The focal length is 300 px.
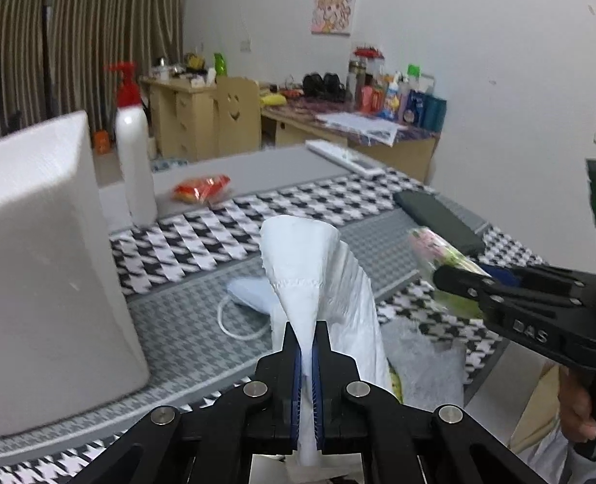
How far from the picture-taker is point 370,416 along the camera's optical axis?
0.063 meters

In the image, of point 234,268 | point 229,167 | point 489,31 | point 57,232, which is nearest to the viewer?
point 57,232

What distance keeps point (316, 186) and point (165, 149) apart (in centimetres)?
240.3

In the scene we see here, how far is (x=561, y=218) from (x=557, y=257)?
151mm

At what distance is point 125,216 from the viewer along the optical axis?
1.169ft

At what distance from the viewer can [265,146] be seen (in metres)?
1.147

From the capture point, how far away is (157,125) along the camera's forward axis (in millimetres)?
2337

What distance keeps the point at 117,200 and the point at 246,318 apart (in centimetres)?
29.6

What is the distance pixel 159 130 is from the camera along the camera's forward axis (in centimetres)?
230.3

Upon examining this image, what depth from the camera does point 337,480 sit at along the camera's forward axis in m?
0.140

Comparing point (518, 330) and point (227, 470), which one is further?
point (518, 330)

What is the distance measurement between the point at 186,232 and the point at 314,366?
0.938 feet

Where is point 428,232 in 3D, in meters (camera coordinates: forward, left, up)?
(0.209, -0.098, 0.008)

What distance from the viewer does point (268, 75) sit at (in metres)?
1.833

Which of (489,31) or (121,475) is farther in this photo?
(489,31)

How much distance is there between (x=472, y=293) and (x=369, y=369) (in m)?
0.095

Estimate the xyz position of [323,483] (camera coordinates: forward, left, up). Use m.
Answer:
(0.138, -0.015, -0.147)

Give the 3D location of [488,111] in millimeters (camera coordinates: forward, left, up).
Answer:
(883, -715, 501)

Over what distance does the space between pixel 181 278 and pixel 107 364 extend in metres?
0.136

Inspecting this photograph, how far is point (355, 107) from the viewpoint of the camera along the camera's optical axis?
1151 mm

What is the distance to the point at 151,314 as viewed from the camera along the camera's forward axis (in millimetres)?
235

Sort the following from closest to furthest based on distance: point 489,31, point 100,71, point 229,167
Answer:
point 229,167 → point 489,31 → point 100,71

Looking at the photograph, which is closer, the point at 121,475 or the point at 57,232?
the point at 121,475
